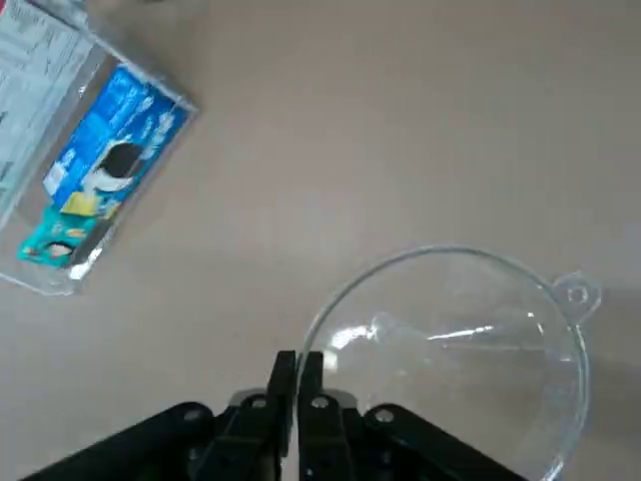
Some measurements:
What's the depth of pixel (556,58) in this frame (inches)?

That's 12.8 in.

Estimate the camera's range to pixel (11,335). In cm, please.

Its depth is about 57.7 cm.

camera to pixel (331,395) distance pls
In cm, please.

The depth is 11.4 cm.

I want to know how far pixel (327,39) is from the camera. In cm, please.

It's roughly 40.6 cm from the lens.

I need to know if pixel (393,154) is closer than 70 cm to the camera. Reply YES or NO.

YES

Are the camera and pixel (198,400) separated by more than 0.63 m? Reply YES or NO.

NO

